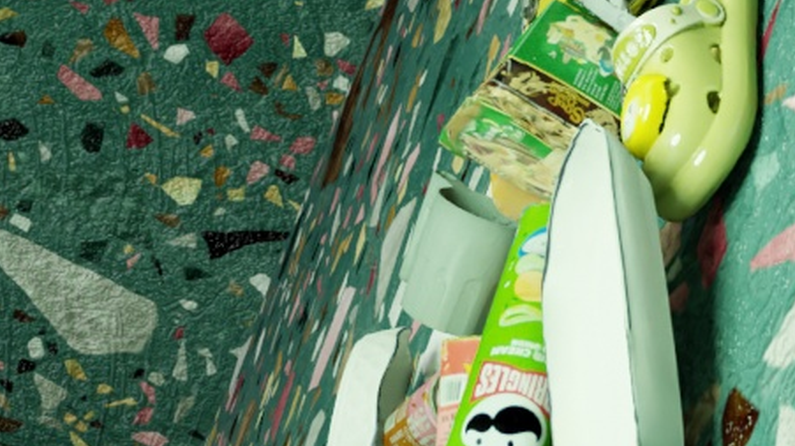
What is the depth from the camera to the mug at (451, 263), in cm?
134.8
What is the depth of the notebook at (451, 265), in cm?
145.1
